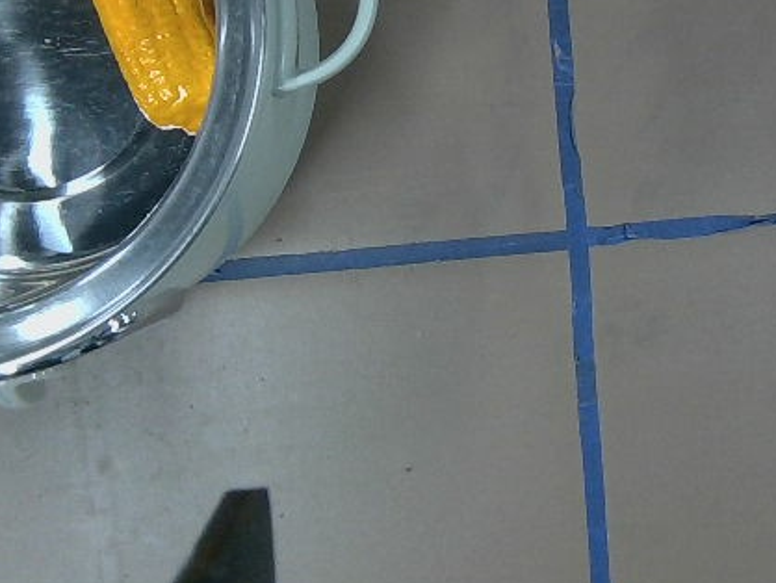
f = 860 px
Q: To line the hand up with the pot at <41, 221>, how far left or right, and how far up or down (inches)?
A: left 7.9 inches, up 1.0 inches
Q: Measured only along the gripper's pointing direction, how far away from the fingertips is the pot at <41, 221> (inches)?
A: 8.9 inches
